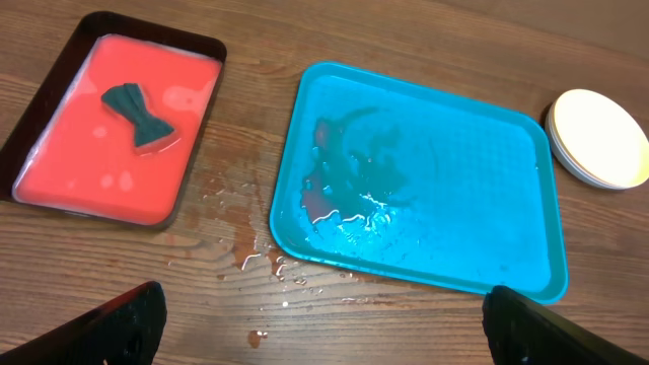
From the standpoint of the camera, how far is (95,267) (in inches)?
13.91

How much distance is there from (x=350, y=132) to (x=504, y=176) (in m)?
0.250

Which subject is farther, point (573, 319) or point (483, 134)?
point (483, 134)

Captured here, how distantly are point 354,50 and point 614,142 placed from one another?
18.88 inches

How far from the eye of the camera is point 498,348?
0.089 metres

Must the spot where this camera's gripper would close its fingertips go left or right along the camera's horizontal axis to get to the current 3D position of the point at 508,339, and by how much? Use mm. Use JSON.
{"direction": "right", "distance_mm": 48}

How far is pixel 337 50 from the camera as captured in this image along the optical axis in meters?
0.538

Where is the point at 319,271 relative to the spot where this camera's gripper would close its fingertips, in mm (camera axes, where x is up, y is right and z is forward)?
(-73, -6, 304)

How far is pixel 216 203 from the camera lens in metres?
0.405

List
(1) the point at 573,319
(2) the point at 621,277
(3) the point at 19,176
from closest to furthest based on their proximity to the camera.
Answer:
(3) the point at 19,176 < (1) the point at 573,319 < (2) the point at 621,277

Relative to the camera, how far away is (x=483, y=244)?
454 mm

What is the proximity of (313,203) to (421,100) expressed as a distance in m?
0.252

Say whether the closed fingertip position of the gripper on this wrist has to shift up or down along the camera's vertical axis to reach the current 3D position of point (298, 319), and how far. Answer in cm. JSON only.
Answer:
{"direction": "down", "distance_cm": 12.2}

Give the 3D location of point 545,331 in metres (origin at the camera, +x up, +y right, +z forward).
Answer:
(-0.032, 0.048, 0.071)

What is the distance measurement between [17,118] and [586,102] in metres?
0.855

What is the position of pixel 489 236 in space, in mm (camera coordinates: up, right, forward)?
(-75, 230, 461)

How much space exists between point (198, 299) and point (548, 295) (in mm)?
445

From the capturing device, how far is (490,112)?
540 mm

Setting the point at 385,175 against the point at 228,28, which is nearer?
the point at 385,175

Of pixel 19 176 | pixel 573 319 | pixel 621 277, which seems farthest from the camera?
pixel 621 277

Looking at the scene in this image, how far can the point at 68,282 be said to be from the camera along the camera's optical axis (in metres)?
0.343

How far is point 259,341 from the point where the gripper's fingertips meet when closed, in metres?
0.305

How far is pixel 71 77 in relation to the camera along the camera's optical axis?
1.353 feet

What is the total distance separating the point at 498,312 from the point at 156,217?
0.375m

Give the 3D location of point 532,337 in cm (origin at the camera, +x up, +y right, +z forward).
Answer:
(-3.5, 4.8, 7.5)

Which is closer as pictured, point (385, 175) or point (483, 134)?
point (385, 175)

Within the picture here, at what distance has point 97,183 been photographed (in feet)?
1.242
